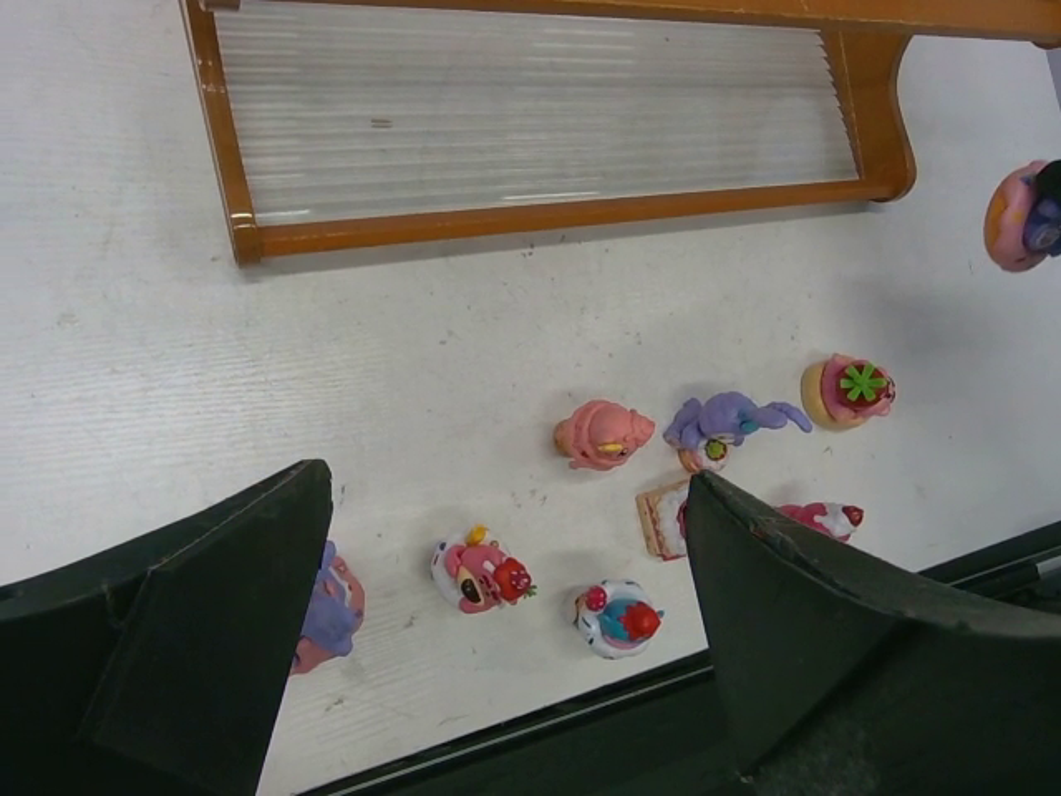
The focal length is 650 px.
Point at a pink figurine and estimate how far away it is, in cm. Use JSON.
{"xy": [602, 435], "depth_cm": 33.2}
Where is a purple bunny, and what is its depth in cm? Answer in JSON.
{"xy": [731, 415], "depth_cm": 38.1}
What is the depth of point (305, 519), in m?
0.13
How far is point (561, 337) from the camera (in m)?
0.40
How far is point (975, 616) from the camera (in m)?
0.07
